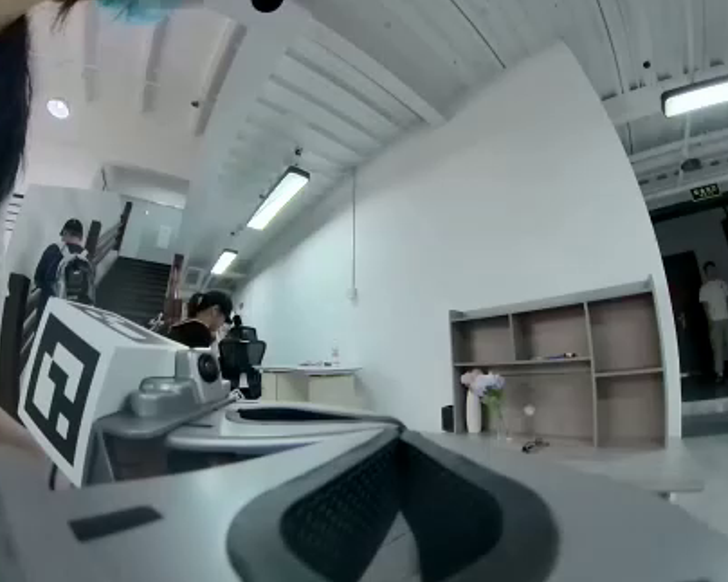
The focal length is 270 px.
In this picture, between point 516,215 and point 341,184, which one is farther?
point 341,184

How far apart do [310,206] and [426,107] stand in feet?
6.27

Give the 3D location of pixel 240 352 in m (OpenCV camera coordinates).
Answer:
(-1.242, 0.596, 2.642)

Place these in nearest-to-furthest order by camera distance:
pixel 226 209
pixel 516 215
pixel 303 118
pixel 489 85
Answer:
1. pixel 516 215
2. pixel 489 85
3. pixel 303 118
4. pixel 226 209

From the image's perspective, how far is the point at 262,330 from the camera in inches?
154.85

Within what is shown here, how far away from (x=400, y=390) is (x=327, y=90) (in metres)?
2.13

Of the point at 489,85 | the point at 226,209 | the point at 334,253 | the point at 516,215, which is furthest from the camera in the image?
the point at 226,209

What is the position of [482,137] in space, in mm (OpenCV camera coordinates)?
(688, -953, 1437)

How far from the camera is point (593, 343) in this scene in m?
0.82

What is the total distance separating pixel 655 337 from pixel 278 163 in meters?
2.98

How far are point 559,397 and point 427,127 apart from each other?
1.98 metres

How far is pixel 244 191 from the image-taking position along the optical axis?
2899 millimetres

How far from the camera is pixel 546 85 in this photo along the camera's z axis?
3.671 ft

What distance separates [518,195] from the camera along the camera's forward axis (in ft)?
3.96

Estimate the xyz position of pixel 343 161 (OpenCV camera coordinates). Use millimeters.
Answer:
(-225, -1236, 2500)

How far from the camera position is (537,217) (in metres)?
1.11

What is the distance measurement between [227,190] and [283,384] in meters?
2.18

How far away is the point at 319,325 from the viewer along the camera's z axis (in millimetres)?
2587

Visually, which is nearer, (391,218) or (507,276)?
(507,276)

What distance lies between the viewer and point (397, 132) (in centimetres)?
212.2

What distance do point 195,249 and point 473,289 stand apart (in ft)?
14.58

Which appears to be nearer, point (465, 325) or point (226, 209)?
point (465, 325)

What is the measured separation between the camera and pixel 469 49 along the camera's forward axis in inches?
52.18
